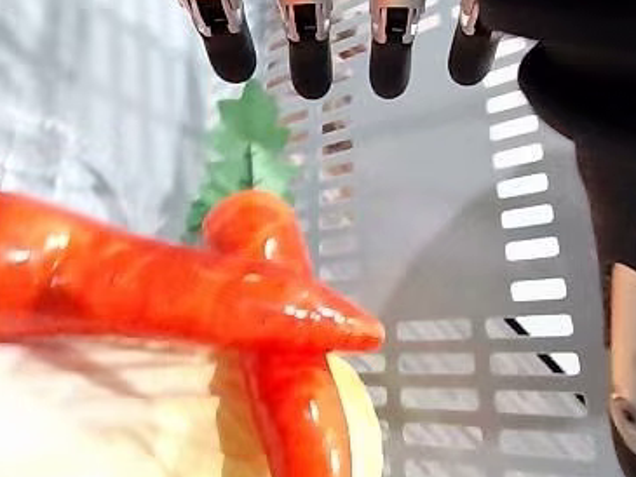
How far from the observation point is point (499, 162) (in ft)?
0.781

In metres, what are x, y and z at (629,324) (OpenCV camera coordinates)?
(0.059, 0.016, 0.095)

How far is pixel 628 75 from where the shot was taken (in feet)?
0.197

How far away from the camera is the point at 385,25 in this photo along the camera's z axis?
0.533 ft

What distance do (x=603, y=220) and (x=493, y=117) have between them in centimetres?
17.4

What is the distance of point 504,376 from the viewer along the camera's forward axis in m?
0.214

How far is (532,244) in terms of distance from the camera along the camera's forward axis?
0.722 ft

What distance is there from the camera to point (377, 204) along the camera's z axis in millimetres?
276

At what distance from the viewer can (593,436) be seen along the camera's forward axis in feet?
0.616

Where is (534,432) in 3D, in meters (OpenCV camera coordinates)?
(0.084, 0.075, 0.201)

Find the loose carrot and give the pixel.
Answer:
(54, 274)

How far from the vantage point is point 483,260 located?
23.3 cm

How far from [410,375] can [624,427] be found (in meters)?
0.128

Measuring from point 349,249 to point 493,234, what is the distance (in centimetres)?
7.8
